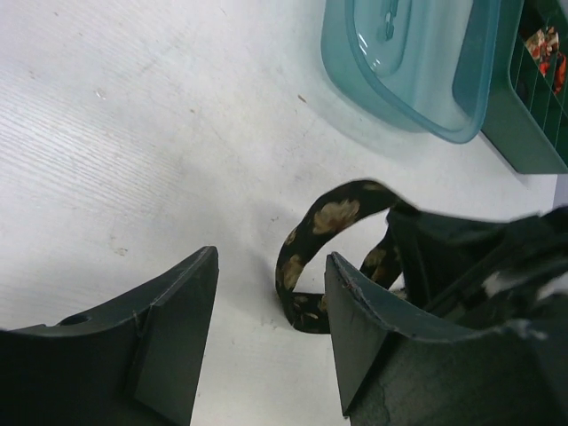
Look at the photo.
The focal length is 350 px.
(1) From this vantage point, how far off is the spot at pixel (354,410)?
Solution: 9.1 cm from the camera.
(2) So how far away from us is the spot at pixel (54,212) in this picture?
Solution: Roughly 24.2 cm from the viewpoint.
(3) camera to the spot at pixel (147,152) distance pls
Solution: 27.8 cm or so.
